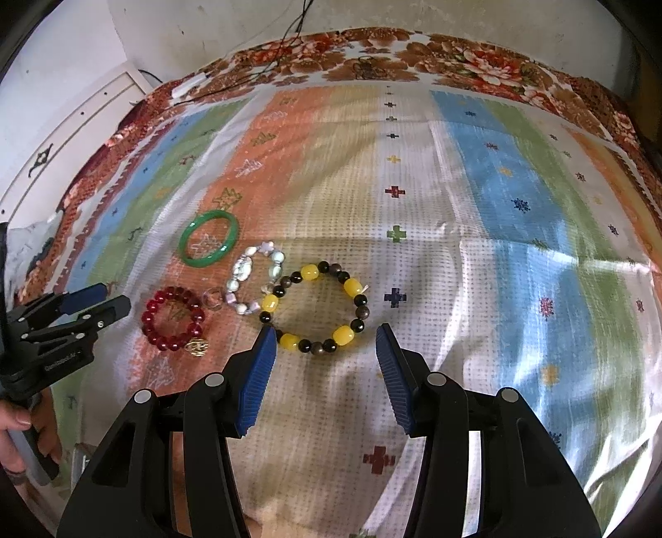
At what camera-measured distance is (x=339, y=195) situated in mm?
247

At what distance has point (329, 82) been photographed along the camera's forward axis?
448mm

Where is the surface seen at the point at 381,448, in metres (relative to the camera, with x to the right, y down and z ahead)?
(0.032, 0.112, 0.130)

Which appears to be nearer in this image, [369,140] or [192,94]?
[369,140]

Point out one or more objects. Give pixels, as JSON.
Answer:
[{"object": "green bangle", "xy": [209, 238]}, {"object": "red bead bracelet", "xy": [174, 319]}, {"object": "pale bead bracelet", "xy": [248, 282]}, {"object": "yellow-and-black bead bracelet", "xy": [317, 306]}, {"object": "small ring", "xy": [214, 299]}, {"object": "white cabinet", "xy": [83, 124]}]

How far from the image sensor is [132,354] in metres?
0.186

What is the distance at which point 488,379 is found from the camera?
0.142 m

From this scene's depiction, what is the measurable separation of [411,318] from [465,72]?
66.9 cm

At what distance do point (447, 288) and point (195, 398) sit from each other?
176 mm

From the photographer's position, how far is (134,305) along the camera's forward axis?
0.217 m

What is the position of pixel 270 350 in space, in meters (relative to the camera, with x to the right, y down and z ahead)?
(-0.027, 0.036, 0.110)

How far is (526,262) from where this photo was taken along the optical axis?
0.173m

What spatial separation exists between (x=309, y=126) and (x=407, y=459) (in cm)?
40.8

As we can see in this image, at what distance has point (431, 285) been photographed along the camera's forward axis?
0.602 feet

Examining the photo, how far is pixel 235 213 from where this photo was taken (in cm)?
26.3

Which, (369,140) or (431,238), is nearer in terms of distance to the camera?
(431,238)

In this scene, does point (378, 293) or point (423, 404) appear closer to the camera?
point (423, 404)

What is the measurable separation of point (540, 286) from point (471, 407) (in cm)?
17.1
